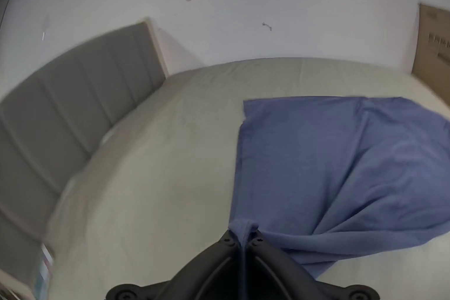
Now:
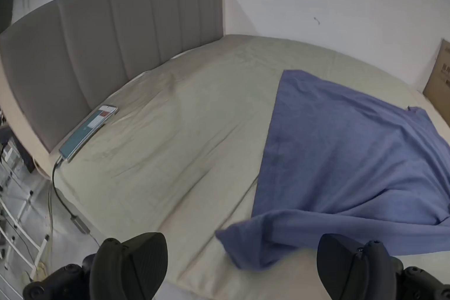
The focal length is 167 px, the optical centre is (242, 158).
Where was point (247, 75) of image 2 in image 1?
[158, 185]
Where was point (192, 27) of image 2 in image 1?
[114, 91]
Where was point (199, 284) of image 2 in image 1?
out of view
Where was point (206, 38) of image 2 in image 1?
[139, 93]
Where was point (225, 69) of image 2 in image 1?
[137, 170]
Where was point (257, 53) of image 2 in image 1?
[188, 109]
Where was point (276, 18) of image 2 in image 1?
[217, 37]
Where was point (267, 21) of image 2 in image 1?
[209, 45]
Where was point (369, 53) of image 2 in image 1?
[341, 46]
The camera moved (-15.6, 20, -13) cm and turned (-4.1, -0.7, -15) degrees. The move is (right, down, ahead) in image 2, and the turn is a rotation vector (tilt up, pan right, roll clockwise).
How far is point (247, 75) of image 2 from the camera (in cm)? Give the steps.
Same point in image 1: (158, 185)
Lens distortion: too large to triangulate
Depth by eye: about 39.4 cm
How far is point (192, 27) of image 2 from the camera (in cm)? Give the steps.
Same point in image 1: (114, 91)
Lens distortion: too large to triangulate
Depth by eye: about 57.9 cm
